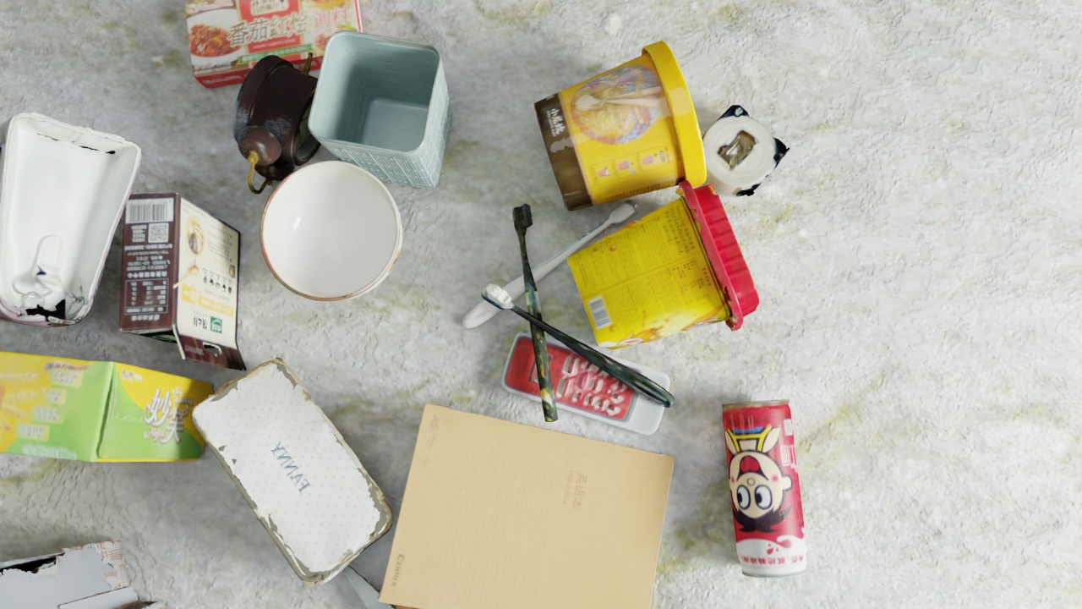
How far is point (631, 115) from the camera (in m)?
0.57
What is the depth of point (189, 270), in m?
0.59
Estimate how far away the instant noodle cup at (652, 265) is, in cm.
61.5
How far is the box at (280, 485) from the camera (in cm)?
61.2
